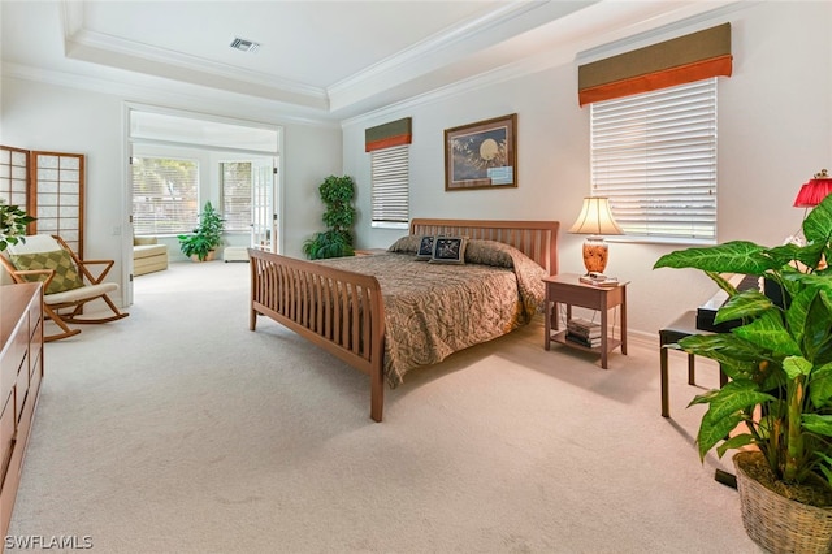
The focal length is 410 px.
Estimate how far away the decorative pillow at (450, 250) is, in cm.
408.6
